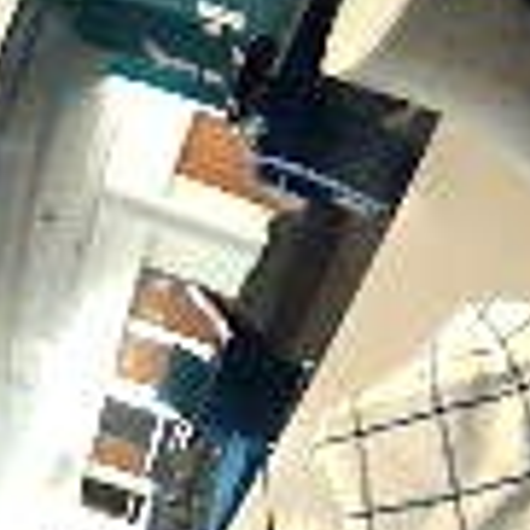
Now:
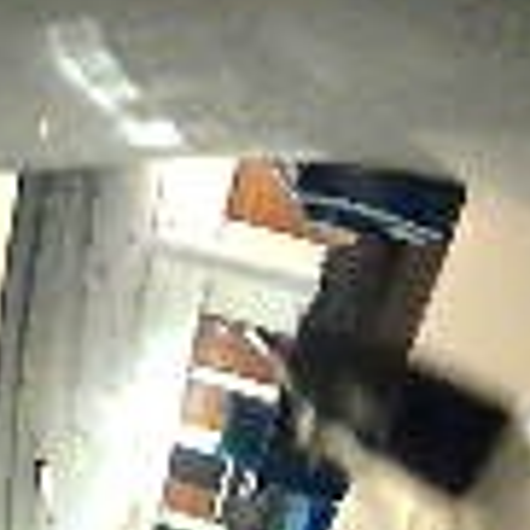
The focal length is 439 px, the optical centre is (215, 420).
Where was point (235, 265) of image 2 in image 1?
[181, 220]
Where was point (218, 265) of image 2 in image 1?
[163, 219]
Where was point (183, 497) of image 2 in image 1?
[113, 452]
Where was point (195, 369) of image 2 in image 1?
[132, 323]
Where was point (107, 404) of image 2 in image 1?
[44, 353]
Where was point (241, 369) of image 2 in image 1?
[179, 325]
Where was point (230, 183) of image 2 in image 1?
[184, 138]
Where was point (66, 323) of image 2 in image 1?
[9, 268]
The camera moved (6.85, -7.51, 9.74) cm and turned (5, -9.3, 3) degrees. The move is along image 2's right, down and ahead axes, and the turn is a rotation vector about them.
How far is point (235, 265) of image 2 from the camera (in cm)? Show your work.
Same point in image 1: (181, 220)
Lens distortion: too large to triangulate
Depth: about 538.8 cm
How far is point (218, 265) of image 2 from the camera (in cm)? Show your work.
Same point in image 1: (163, 219)
Lens distortion: too large to triangulate
Depth: about 540.8 cm
